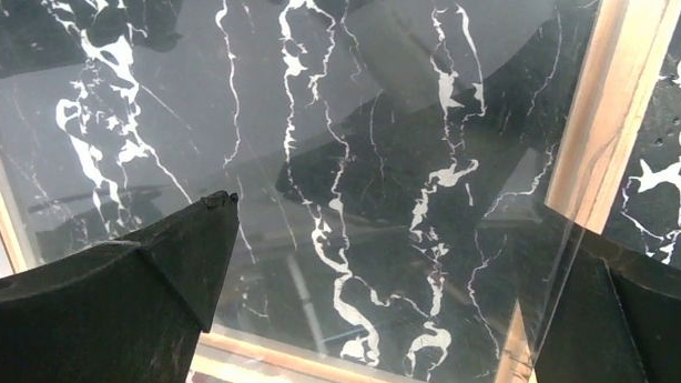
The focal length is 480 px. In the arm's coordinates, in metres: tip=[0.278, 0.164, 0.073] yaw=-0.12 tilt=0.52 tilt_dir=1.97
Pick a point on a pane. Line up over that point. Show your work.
Pane: at (296, 41)
Going straight down, the gripper lands at: (412, 130)
Error right in the picture ≈ -0.049 m
Error up in the picture ≈ 0.035 m
Picture right, in the arm's axes = (cos(yaw), sin(yaw)) = (cos(-0.12), sin(-0.12)) = (0.993, -0.120)
Picture up, in the arm's axes = (-sin(yaw), cos(yaw)) = (0.120, 0.993)
Move = error right * picture right + error up * picture up = -0.049 * (0.993, -0.120) + 0.035 * (0.120, 0.993) = (-0.044, 0.041) m
Goal = tip + move = (0.278, 0.164) + (-0.044, 0.041) = (0.234, 0.205) m
Length of the move = sqrt((-0.044)^2 + 0.041^2) = 0.060 m
Lined up before moving (within 0.02 m)? 0.060 >= 0.02, so no
